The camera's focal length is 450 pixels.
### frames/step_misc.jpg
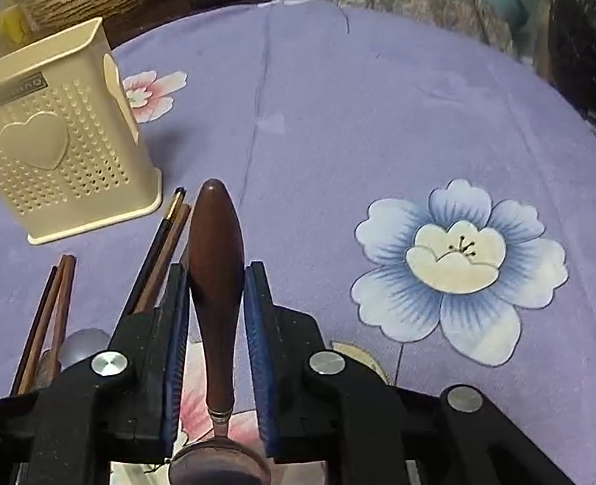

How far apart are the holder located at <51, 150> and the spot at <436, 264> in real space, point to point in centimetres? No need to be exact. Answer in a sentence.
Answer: I'd say 29 cm.
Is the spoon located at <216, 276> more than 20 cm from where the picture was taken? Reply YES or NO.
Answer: NO
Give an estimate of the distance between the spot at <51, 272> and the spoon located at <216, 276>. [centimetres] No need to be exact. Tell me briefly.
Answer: Estimated: 28 cm.
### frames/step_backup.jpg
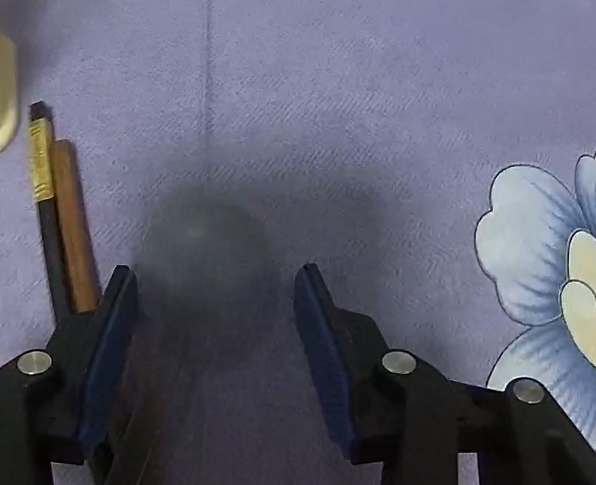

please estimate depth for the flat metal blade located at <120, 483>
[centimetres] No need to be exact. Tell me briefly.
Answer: About 11 cm.
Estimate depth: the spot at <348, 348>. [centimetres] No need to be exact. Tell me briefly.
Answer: 9 cm from the camera.
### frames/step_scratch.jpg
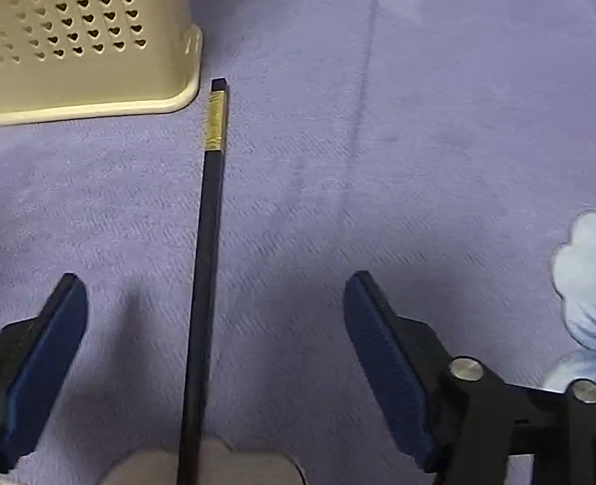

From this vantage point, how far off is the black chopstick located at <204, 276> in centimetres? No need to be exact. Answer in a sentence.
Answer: It's 15 cm away.
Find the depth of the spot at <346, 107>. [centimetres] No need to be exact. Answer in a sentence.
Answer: The depth is 19 cm.
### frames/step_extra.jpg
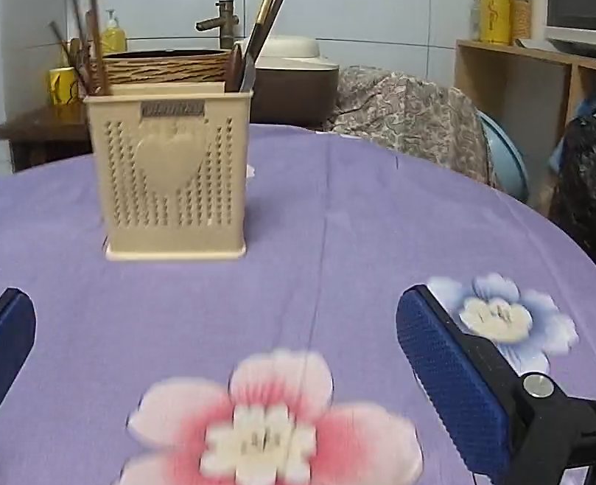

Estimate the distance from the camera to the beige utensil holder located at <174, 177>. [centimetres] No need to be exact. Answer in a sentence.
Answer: That's 38 cm.
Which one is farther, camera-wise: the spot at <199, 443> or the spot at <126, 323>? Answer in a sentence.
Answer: I'd go with the spot at <126, 323>.
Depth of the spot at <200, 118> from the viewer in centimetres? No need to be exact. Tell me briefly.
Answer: Depth: 36 cm.
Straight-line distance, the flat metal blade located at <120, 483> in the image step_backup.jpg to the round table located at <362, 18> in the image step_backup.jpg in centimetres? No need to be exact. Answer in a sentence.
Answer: It comes to 19 cm.
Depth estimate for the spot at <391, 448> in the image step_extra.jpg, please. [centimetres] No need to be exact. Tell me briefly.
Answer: About 24 cm from the camera.
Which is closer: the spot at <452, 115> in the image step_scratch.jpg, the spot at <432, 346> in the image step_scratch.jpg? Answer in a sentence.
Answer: The closer one is the spot at <432, 346> in the image step_scratch.jpg.
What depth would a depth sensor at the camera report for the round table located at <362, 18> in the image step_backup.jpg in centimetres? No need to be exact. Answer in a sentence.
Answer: That's 17 cm.
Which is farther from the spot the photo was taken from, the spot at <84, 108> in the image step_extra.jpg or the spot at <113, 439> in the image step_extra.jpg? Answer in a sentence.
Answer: I think the spot at <84, 108> in the image step_extra.jpg.
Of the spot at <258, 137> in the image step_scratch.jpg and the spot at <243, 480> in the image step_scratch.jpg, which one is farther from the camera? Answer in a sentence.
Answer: I'd go with the spot at <258, 137> in the image step_scratch.jpg.
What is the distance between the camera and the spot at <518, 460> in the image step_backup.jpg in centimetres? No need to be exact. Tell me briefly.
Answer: 6 cm, roughly.
